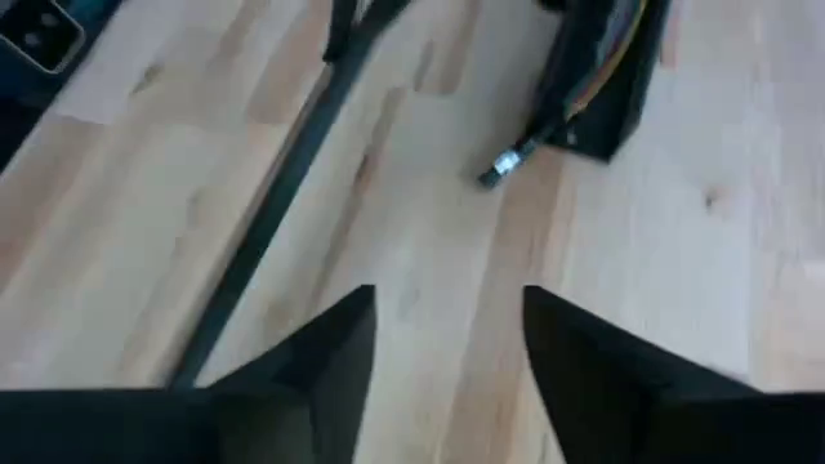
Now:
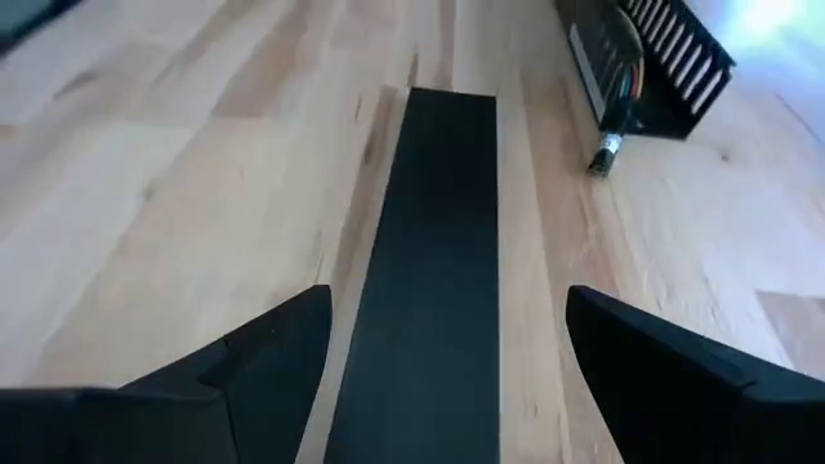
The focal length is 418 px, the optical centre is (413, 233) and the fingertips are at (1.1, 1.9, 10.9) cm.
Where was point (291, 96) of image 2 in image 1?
[310, 95]
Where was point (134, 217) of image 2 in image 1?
[180, 235]
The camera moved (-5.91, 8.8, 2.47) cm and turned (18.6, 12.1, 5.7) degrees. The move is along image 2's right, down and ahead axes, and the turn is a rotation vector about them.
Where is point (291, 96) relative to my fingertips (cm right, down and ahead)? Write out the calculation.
Same point in image 1: (310, 95)
Lens distortion: small
Corrected for the turn = (310, 95) rotated by (-18.6, -12.1, -5.7) degrees = (210, 246)
Parallax in y = 246 - 96 = 150 px
Pixels from centre = 246 - 233 = 13 px
Depth = (focal length × move down - pixels from centre × move ahead) / parallax = (418 × 8.8 - 13 × 2.47) / 150 = (3678.4 - 32.11) / 150 = 3646.29 / 150 = 24.3 cm
Right of the camera = (x - centre x) × depth / focal length = (291 - 413) × 24.3 / 418 = -7.1 cm
Down from the camera = (y - centre y) × depth / focal length = (96 - 233) × 24.3 / 418 = -8.0 cm
Offset = (right, down, depth) - fingertips = (-7.1, -8.0, 24.3) - (1.1, 1.9, 10.9) = (-8.2, -9.9, 13.4) cm
Would closing now pinch that exact spot? no
